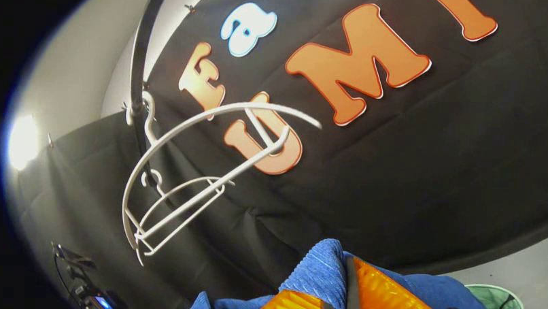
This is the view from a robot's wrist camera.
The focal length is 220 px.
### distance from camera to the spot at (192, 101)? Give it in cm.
The depth is 93.2 centimetres.

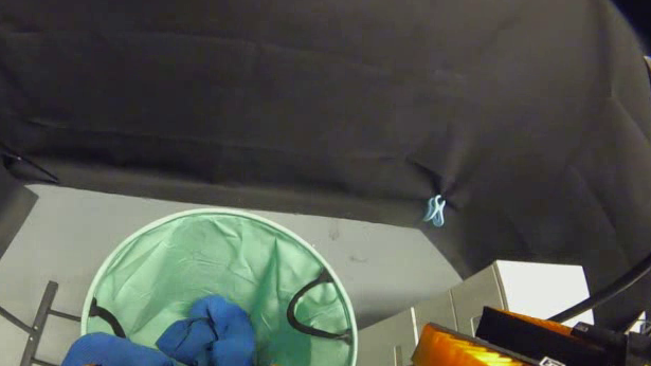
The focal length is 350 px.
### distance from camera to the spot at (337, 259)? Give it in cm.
The depth is 101.2 centimetres.

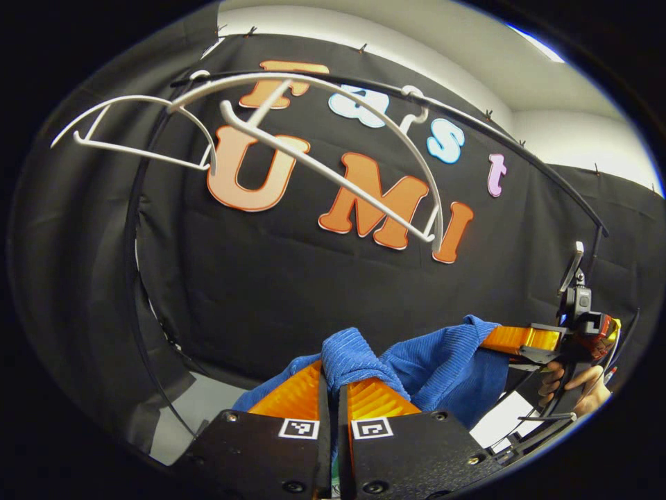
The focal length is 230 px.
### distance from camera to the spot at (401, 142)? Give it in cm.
The depth is 70.6 centimetres.

